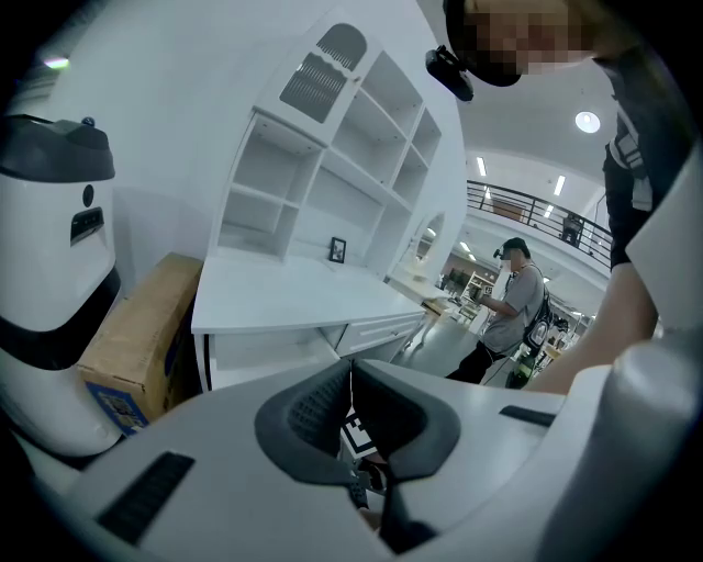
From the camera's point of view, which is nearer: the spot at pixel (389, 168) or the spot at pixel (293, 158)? the spot at pixel (293, 158)
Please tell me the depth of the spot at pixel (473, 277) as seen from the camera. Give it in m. 4.764 m
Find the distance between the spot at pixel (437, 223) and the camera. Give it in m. 1.920 m
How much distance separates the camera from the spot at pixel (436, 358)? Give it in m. 2.157 m
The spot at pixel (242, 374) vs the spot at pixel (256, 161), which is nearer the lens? the spot at pixel (242, 374)
